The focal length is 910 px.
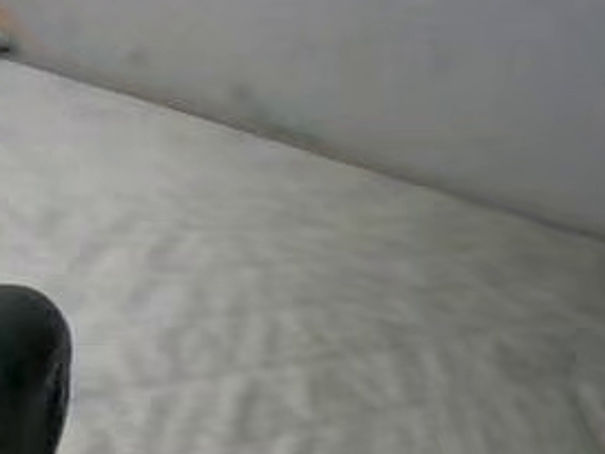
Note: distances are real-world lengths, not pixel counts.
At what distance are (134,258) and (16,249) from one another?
126 millimetres

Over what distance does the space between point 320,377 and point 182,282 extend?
0.20 meters

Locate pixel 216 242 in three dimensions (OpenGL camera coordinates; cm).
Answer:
(-10.5, -2.0, -109.2)

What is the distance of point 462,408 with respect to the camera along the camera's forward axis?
90.3 centimetres

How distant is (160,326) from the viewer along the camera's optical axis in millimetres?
880

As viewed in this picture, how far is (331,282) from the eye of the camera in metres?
1.09

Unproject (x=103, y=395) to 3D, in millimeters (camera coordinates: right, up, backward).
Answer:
(-170, -144, -757)

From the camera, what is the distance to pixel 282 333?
0.94 m

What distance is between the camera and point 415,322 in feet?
3.45

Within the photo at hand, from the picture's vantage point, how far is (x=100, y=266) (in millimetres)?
959

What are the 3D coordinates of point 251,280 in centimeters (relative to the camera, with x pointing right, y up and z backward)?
(-5.9, -6.2, -103.1)

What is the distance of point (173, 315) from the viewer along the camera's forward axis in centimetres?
90.9

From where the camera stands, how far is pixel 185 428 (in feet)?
2.46

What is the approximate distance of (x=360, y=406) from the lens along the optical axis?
85.4 cm

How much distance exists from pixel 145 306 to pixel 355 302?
0.27 metres
